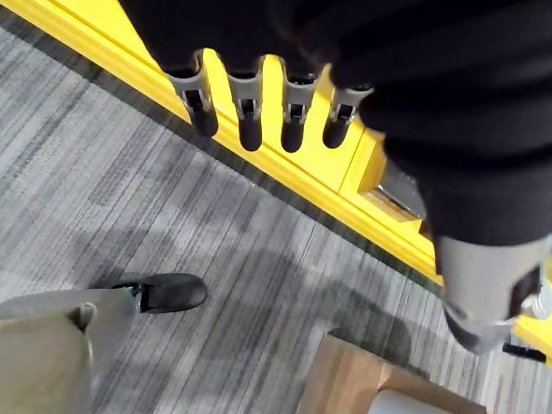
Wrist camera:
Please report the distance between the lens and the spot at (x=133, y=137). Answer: 24.2 inches
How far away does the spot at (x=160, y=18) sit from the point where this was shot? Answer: 3.1 inches
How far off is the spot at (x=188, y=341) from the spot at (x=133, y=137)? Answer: 17.2 inches
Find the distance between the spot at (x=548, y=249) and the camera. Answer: 2.7 inches
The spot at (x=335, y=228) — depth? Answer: 29.6 inches
